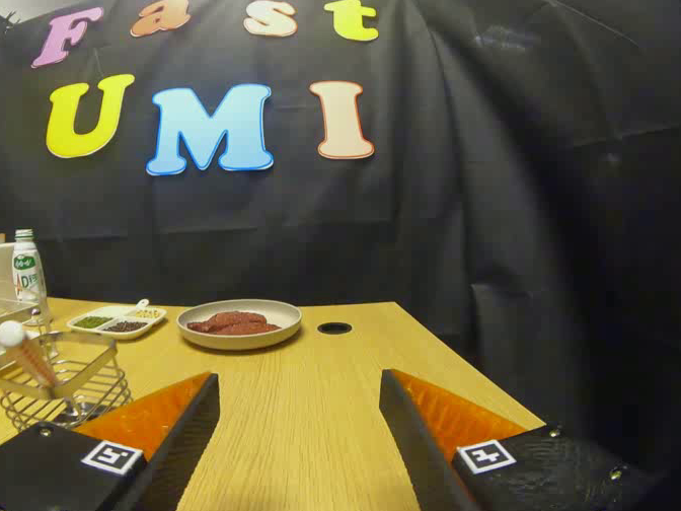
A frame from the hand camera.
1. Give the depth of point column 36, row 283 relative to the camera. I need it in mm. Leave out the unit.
408
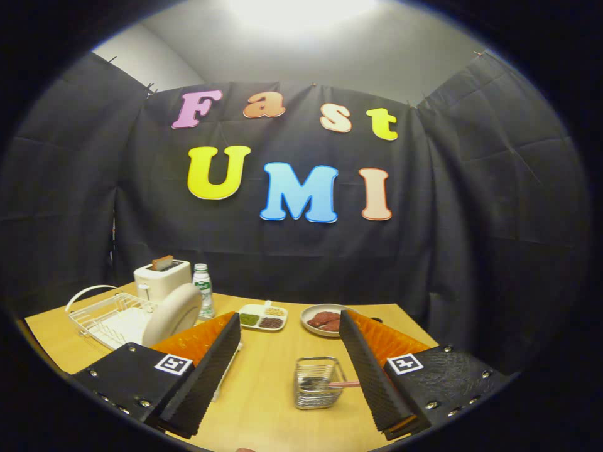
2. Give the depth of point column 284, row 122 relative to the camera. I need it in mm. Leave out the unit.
985
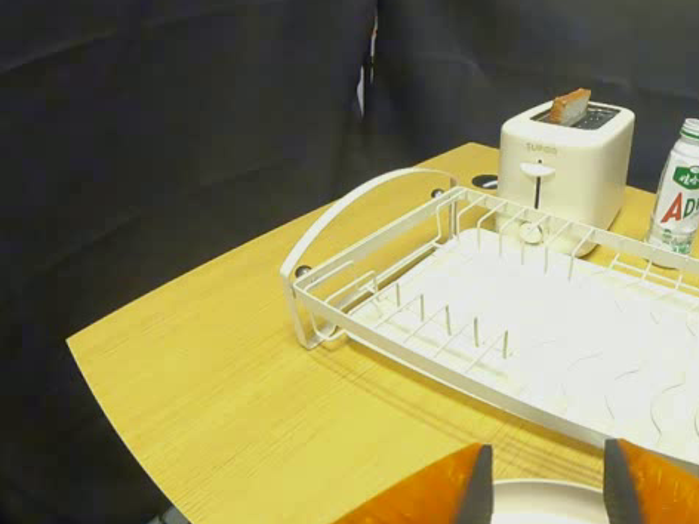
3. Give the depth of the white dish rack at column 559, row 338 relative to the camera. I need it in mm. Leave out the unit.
379
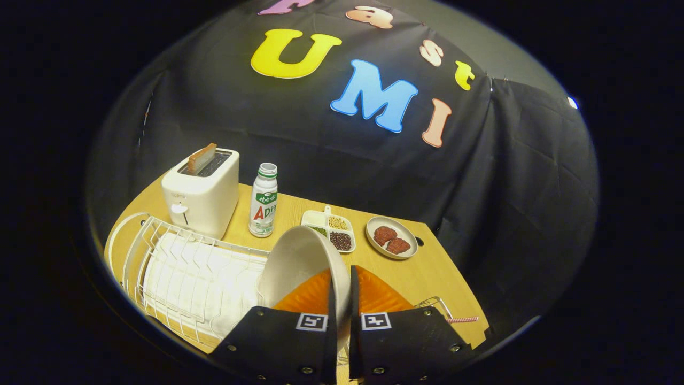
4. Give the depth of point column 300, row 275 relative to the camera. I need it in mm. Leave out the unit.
190
